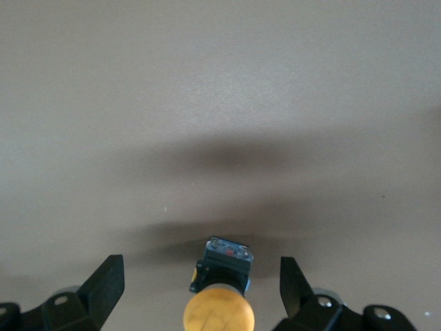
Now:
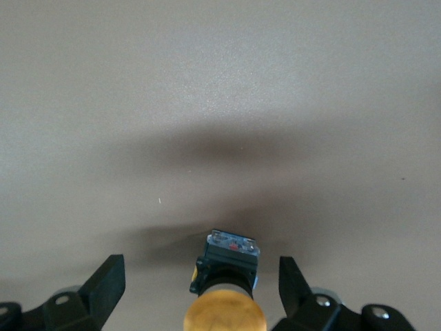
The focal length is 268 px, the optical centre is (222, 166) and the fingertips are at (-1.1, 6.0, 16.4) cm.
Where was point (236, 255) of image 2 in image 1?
[231, 260]
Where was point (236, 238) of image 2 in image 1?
[232, 245]
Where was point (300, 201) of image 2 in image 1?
[296, 208]
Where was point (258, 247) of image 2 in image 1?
[251, 254]
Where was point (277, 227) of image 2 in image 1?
[274, 231]
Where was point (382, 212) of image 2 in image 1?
[375, 218]
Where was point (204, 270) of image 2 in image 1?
[202, 272]
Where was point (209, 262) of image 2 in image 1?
[207, 265]
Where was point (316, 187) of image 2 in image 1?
[312, 195]
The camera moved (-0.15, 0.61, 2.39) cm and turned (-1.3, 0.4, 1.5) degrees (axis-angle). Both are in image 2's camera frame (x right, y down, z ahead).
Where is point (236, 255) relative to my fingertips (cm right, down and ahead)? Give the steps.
Match in image 1: (231, 260)
Lens distortion: small
Corrected for the turn = (231, 260) rotated by (1.3, -0.4, -1.5) degrees = (231, 253)
Disparity in x = 231 - 236 = -5 px, too small to triangulate
Depth by eye ≈ 16.3 cm
Right of the camera = (x - centre x) × depth / focal length = (236 - 222) × 16.3 / 268 = 0.9 cm
Down from the camera = (y - centre y) × depth / focal length = (255 - 166) × 16.3 / 268 = 5.4 cm
From the fingertips = (right, down, depth) - fingertips = (0.9, 5.4, 16.3) - (-1.1, 6.0, 16.4) = (2.0, -0.6, -0.1) cm
If I closed now, would that point be between the fingertips? yes
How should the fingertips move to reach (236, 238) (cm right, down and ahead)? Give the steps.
Match in image 1: (232, 245)
Lens distortion: small
Corrected for the turn = (232, 245) rotated by (1.3, -0.4, -1.5) degrees = (232, 238)
Disparity in x = 232 - 236 = -4 px, too small to triangulate
Depth by eye ≈ 18.7 cm
Right of the camera = (x - centre x) × depth / focal length = (236 - 222) × 18.7 / 268 = 1.0 cm
Down from the camera = (y - centre y) × depth / focal length = (238 - 166) × 18.7 / 268 = 5.0 cm
From the fingertips = (right, down, depth) - fingertips = (1.0, 5.0, 18.7) - (-1.1, 6.0, 16.4) = (2.1, -1.0, 2.3) cm
If I closed now, would that point be between the fingertips? no
